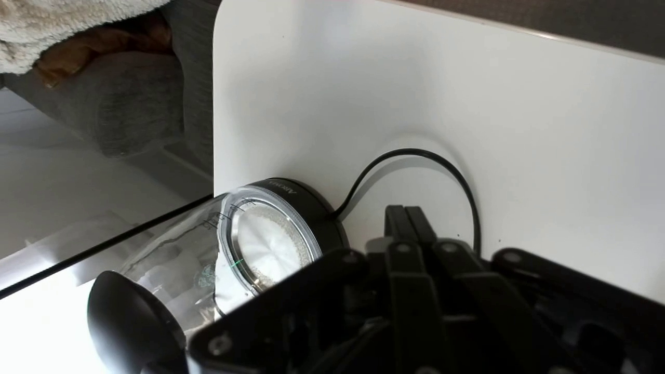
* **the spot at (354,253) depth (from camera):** 122mm
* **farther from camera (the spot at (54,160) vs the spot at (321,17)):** The spot at (54,160)
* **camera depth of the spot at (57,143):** 1715mm
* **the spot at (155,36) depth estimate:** 1031mm
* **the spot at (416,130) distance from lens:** 318mm
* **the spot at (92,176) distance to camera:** 1598mm
